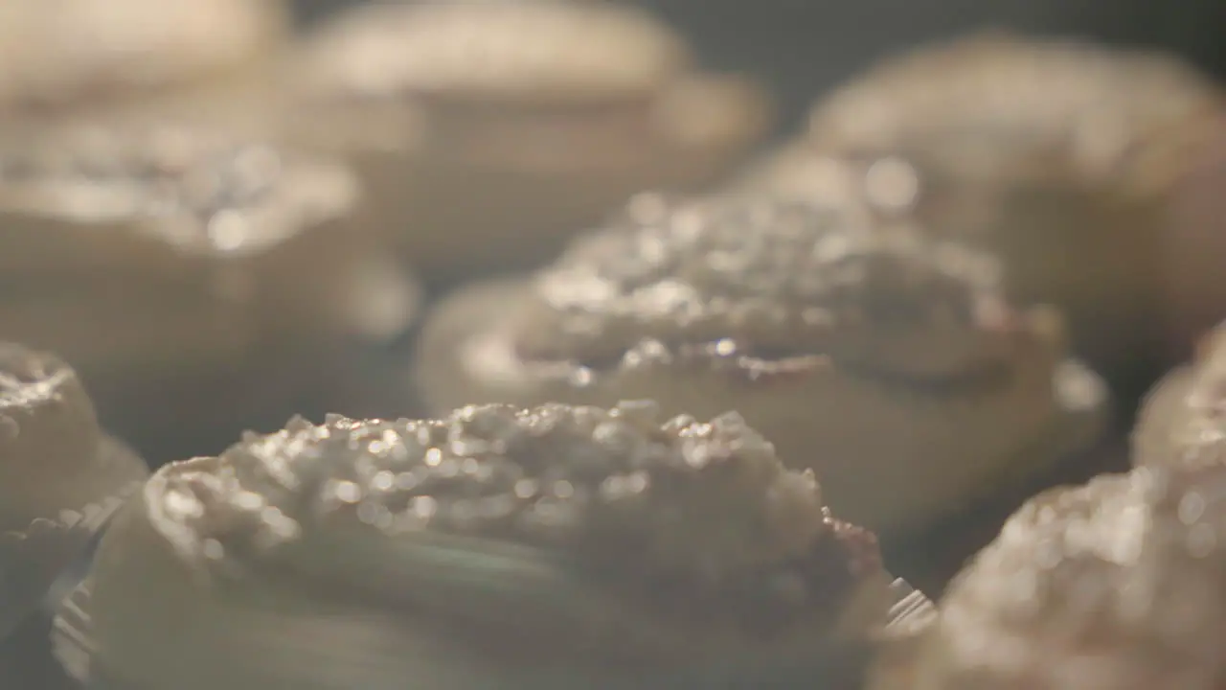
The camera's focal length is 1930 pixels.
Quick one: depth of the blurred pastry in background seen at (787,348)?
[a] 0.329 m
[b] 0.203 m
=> b
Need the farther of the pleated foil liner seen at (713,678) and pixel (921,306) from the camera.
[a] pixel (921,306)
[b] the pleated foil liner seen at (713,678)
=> a
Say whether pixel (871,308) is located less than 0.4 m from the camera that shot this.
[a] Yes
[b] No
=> a
